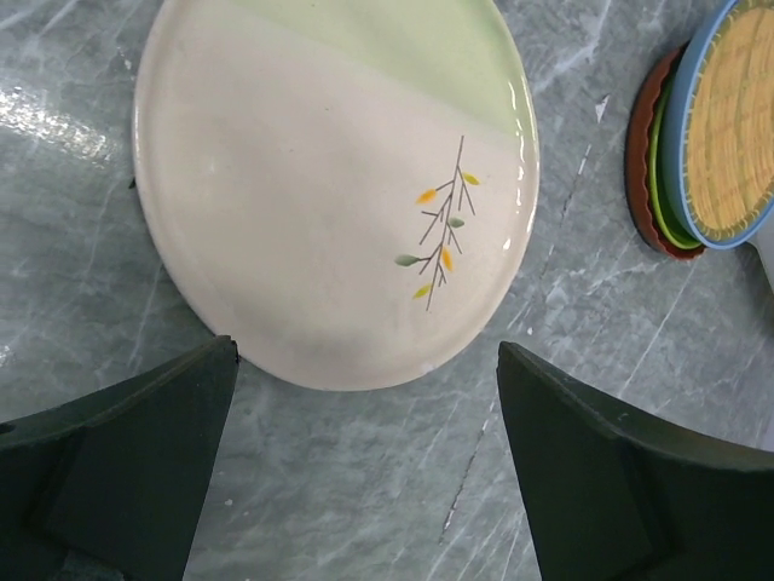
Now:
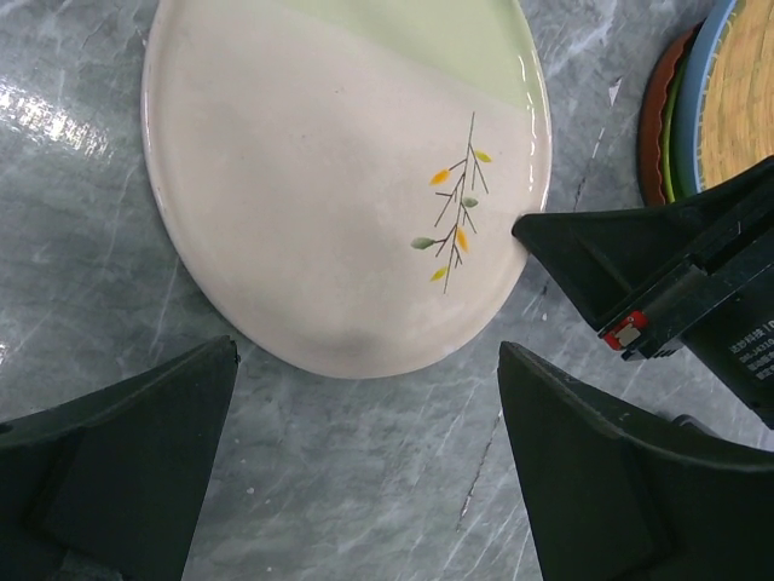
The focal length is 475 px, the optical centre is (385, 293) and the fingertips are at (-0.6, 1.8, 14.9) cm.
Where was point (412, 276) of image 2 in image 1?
[396, 292]
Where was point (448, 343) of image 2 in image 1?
[430, 359]
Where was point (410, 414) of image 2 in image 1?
[392, 427]
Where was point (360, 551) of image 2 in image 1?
[341, 563]
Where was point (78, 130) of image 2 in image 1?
[58, 148]
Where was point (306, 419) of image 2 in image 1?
[286, 431]
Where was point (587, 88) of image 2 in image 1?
[573, 106]
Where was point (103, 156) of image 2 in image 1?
[83, 174]
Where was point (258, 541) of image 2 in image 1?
[236, 553]
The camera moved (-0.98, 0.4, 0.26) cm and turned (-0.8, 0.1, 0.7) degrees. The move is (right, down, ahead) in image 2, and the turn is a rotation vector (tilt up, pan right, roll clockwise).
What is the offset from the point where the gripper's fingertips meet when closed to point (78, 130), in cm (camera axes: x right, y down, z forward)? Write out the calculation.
Same point in image 1: (58, 148)
Lens distortion: small
Without the rotation = (58, 148) rotated by (0.8, -0.1, -0.7) degrees = (54, 145)
Shift in x = 54 - 78 = -24 px
Pixels from centre = 54 - 385 = -331 px
Depth = (focal length * move right - pixels from centre * move ahead) / shift = (475 * (-0.98) - (-331) * 0.26) / (-24) = (-465.5 - (-86.06)) / (-24) = -379.44 / (-24) = 15.8 cm
Right of the camera ~ -10.4 cm
Down from the camera ~ -5.5 cm
From the fingertips = (right, down, depth) - fingertips = (-10.4, -5.5, 15.8) - (-0.6, 1.8, 14.9) = (-9.8, -7.3, 0.9) cm
Would the fingertips close on that exact spot? no
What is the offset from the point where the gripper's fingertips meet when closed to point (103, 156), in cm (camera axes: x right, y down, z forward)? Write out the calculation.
Same point in image 1: (83, 174)
Lens distortion: small
Without the rotation = (83, 174) rotated by (0.8, -0.1, -0.7) degrees = (79, 171)
Shift in x = 79 - 103 = -24 px
Pixels from centre = 79 - 385 = -306 px
Depth = (focal length * move right - pixels from centre * move ahead) / shift = (475 * (-0.98) - (-306) * 0.26) / (-24) = (-465.5 - (-79.56)) / (-24) = -385.94 / (-24) = 16.1 cm
Right of the camera ~ -9.7 cm
Down from the camera ~ -4.7 cm
From the fingertips = (right, down, depth) - fingertips = (-9.7, -4.7, 16.1) - (-0.6, 1.8, 14.9) = (-9.1, -6.5, 1.2) cm
Would the fingertips close on that exact spot? no
